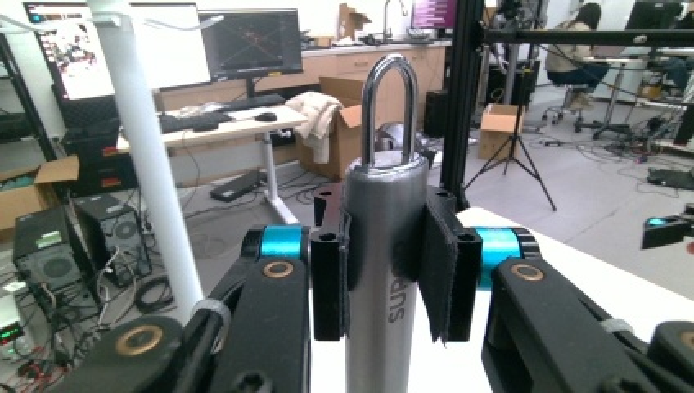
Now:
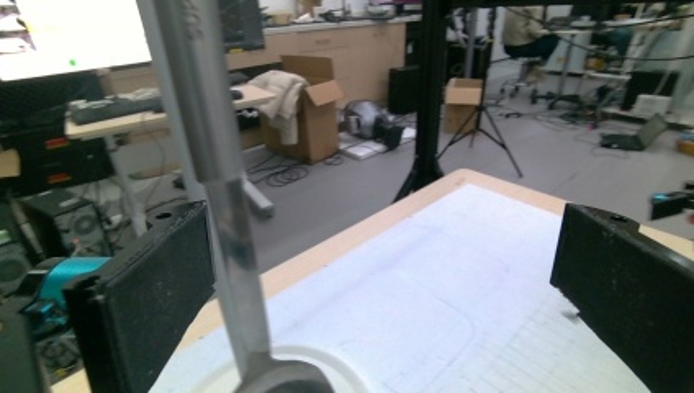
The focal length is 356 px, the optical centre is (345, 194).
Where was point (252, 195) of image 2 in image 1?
[281, 211]
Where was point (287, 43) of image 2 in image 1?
[326, 65]
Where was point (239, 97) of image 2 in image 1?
[273, 119]
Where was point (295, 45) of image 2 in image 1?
[334, 67]
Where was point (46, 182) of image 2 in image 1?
[100, 185]
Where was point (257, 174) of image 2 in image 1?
[288, 190]
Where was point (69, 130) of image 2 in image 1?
[119, 144]
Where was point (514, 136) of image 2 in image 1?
[551, 167]
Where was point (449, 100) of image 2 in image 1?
[484, 126]
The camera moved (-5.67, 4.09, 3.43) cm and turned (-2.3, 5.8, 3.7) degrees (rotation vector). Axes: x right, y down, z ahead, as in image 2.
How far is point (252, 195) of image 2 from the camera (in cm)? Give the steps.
Same point in image 1: (281, 211)
Lens distortion: small
Without the rotation = (281, 211) rotated by (2.3, -5.8, -3.7) degrees = (244, 202)
Shift in x = 244 - 252 = -8 px, too small to triangulate
Depth ~ 196.8 cm
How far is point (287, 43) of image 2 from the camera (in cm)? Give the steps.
Same point in image 1: (326, 65)
Lens distortion: small
Without the rotation = (326, 65) rotated by (2.3, -5.8, -3.7) degrees = (280, 50)
Shift in x = 280 - 287 = -7 px, too small to triangulate
Depth ~ 269.4 cm
